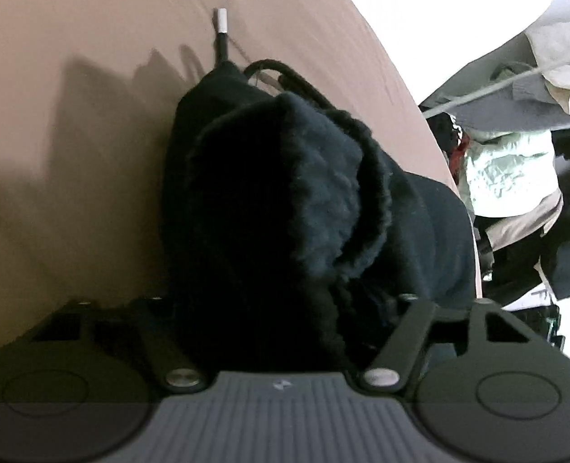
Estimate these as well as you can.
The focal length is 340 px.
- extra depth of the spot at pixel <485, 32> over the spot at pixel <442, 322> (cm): 54.4
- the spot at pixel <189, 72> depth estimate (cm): 14.8
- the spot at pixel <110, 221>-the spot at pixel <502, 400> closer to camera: spot at pixel <502, 400>
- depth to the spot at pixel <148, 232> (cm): 12.1
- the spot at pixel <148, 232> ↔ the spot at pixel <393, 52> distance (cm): 78.8
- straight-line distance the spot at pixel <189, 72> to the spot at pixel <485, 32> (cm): 85.0
